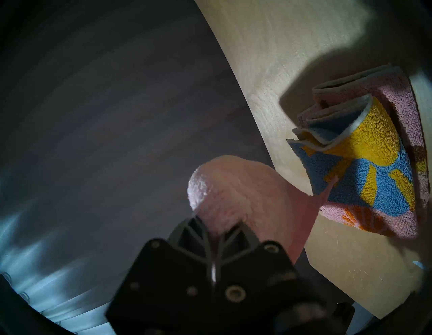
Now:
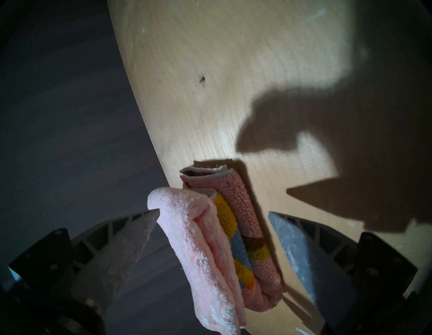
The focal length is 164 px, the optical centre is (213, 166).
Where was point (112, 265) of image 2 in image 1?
on the gripper
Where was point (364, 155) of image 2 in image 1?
moved
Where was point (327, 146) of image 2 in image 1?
out of view
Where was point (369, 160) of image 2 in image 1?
moved
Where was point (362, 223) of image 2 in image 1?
out of view
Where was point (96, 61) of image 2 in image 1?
[140, 23]
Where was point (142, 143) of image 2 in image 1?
[200, 101]
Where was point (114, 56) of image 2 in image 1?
[156, 15]
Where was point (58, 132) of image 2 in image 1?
[116, 101]
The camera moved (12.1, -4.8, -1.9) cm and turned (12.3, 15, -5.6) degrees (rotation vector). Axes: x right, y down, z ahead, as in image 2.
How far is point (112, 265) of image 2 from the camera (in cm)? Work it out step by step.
Same point in image 1: it moves with the camera, so can't triangulate
Estimated depth ≈ 6.4 cm
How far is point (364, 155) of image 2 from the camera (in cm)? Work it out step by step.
Same point in image 1: it moved, so can't triangulate
Estimated depth ≈ 7.7 cm
